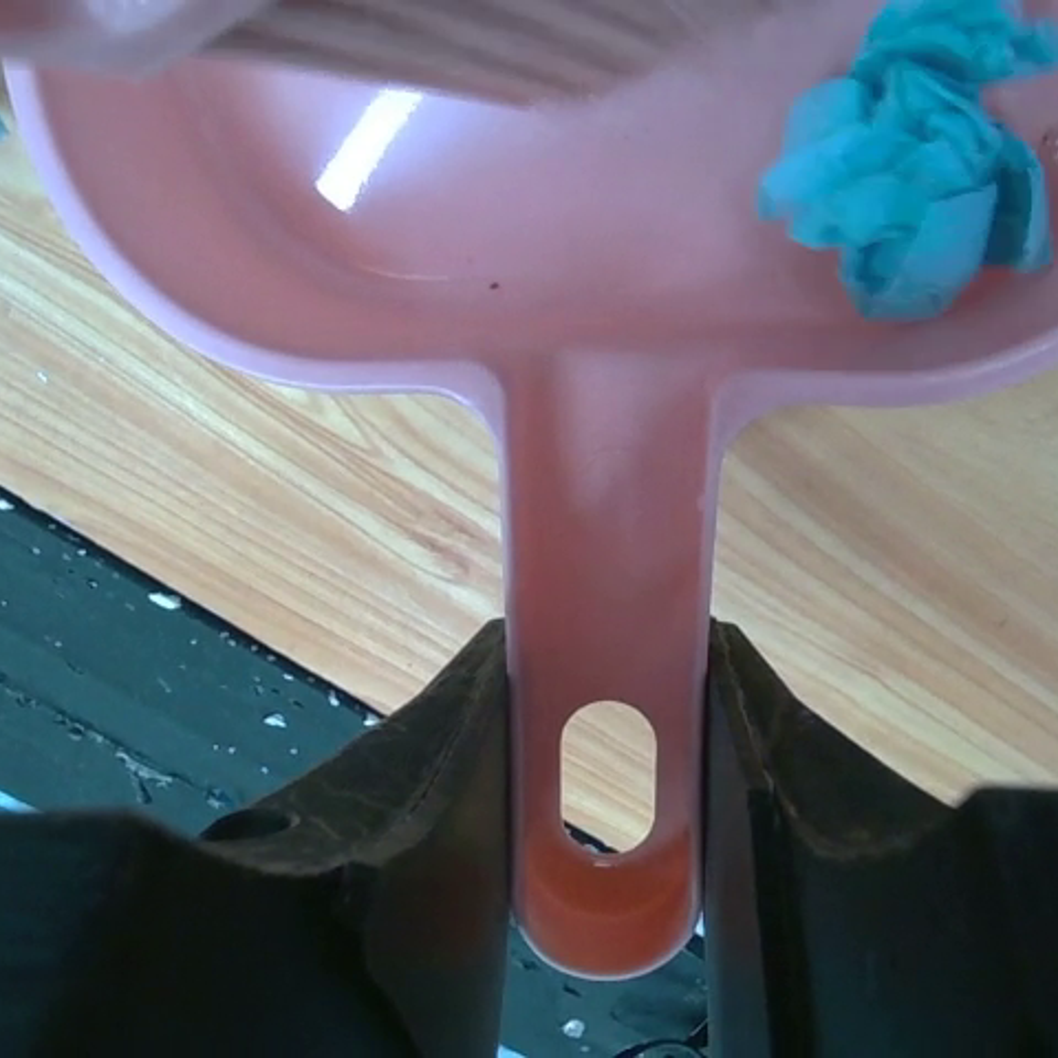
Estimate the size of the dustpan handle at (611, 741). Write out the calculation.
Physical size ≈ 8.1 cm
Endpoints: (611, 358), (611, 977)
Size in the image = 977 - 358 = 619 px
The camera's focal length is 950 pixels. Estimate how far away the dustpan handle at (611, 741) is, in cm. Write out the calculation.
Depth = focal length · physical size / size in the image = 950 · 8.1 / 619 = 12.4 cm
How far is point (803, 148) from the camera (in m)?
0.121
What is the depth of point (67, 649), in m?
0.249
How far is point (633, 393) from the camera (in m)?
0.113
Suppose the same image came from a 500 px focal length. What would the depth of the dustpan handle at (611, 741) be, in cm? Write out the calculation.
Depth = focal length · physical size / size in the image = 500 · 8.1 / 619 = 6.5 cm
